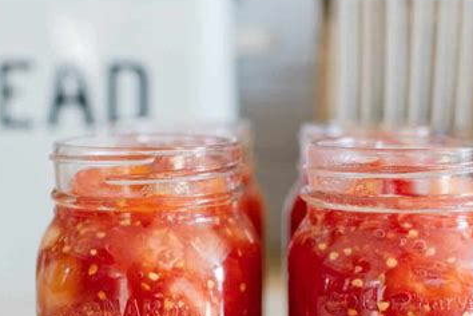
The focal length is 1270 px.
### How wide is the yellow fruit piece at <59, 281>, for grasping purposes?
15 mm

### I'd like the real length of the jar glass rim at <147, 146>, please.
68 mm

### What's the depth to the jar glass rim at <147, 146>?
463 mm

